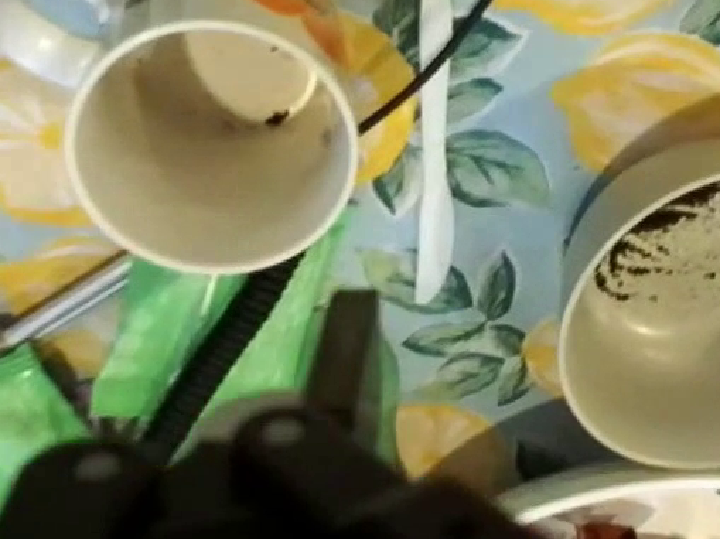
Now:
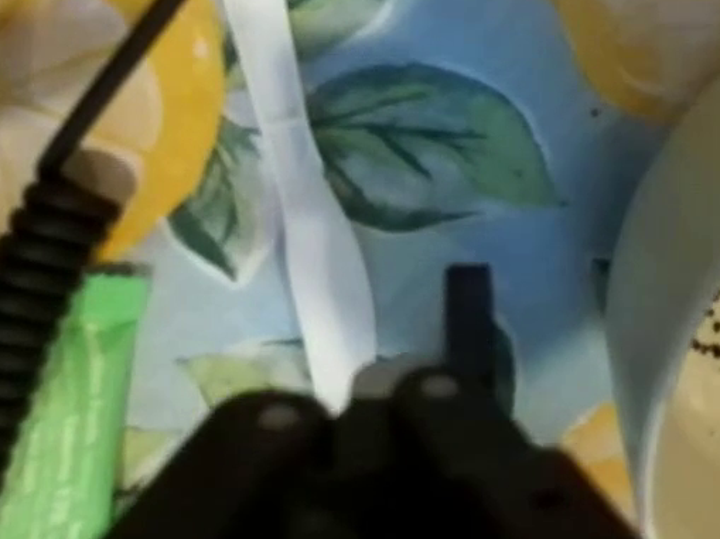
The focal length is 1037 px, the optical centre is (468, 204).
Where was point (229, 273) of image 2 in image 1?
[392, 211]
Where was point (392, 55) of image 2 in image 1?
[487, 126]
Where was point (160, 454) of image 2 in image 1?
[337, 293]
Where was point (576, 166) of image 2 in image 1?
[564, 191]
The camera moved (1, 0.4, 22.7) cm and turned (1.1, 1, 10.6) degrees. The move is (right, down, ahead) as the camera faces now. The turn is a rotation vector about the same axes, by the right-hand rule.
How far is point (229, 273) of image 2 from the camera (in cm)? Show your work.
In image 1: (392, 211)
Lens distortion: small
Corrected for the turn = (392, 211) rotated by (-1.1, -1, -10.6) degrees = (378, 246)
Parallax in x = 378 - 229 = 149 px
Pixels from centre = 378 - 468 = -90 px
Depth = (focal length * move right - pixels from centre * move ahead) / parallax = (1037 * 1 - (-90) * 22.7) / 149 = (1037 - (-2043)) / 149 = 3080 / 149 = 20.7 cm
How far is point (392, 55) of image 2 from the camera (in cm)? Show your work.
In image 1: (487, 126)
Lens distortion: small
Corrected for the turn = (487, 126) rotated by (-1.1, -1, -10.6) degrees = (456, 145)
Parallax in y = 145 - 55 = 90 px
Pixels from centre = 145 - 204 = -59 px
Depth = (focal length * move down - pixels from centre * move ahead) / parallax = (1037 * 0.4 - (-59) * 22.7) / 90 = (414.8 - (-1339.3)) / 90 = 1754.1 / 90 = 19.5 cm
